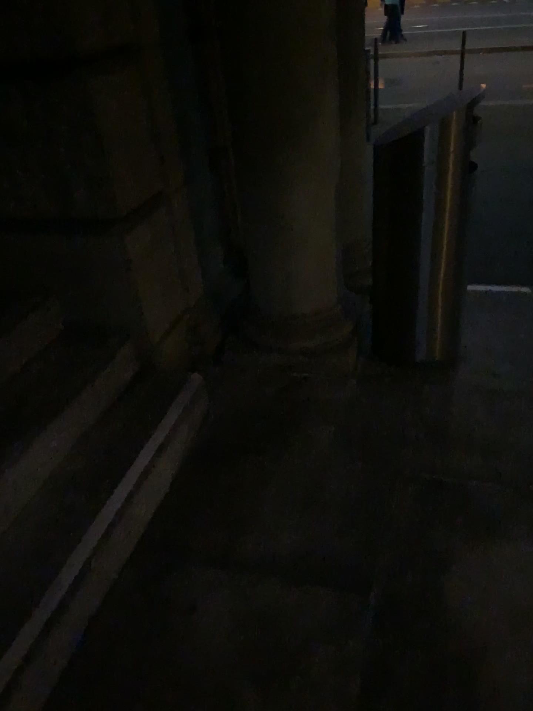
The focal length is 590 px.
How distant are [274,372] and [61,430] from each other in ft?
3.16

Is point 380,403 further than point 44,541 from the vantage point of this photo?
Yes

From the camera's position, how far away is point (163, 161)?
228cm

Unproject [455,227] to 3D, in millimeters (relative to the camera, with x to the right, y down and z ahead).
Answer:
(689, -435, 2131)

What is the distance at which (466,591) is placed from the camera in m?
1.57

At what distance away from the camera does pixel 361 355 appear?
2.56 meters

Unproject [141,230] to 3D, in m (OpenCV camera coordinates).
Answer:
(-0.47, -0.44, 2.23)

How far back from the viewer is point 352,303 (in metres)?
2.92

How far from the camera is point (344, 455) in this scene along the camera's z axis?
206 cm

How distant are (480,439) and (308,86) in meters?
1.37

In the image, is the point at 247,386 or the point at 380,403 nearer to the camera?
the point at 380,403

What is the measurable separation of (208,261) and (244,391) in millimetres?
643

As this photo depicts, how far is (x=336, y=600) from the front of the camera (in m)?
1.59

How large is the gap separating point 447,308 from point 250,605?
4.45 feet

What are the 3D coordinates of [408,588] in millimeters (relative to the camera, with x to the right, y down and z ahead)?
(387, 653, 1594)

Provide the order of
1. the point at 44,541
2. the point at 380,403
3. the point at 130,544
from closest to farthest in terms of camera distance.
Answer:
the point at 44,541
the point at 130,544
the point at 380,403

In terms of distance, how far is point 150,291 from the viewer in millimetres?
2291

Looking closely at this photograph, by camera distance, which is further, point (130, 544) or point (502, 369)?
point (502, 369)

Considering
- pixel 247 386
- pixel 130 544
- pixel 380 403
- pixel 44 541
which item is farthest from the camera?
pixel 247 386

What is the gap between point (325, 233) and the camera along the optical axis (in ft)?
7.62

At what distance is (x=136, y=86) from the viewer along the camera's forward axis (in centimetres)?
209

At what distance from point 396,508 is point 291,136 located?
4.34 ft

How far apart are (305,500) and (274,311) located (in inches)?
34.5
